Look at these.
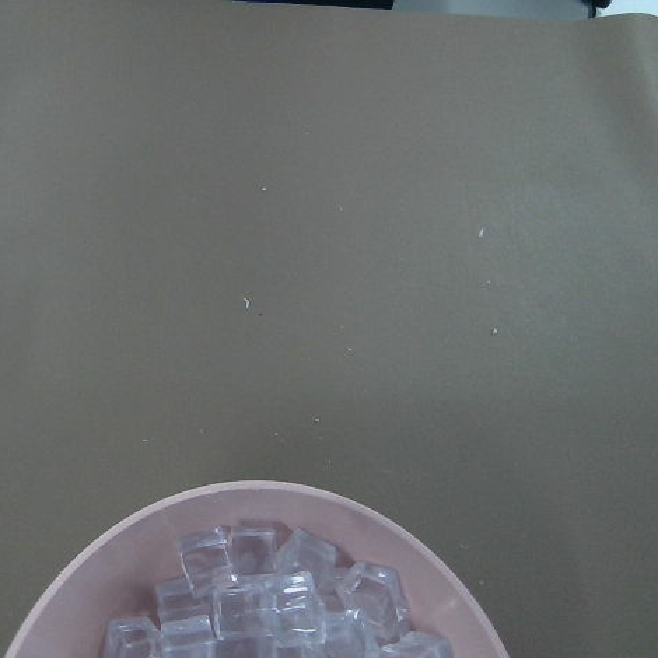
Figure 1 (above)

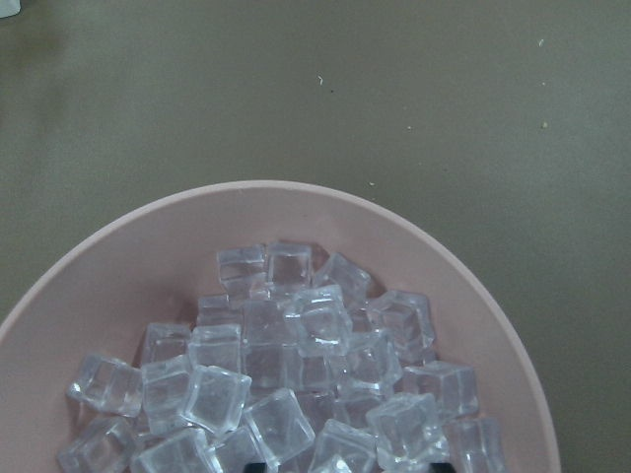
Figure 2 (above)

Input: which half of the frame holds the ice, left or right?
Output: Left
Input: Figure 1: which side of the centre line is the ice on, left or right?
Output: Left
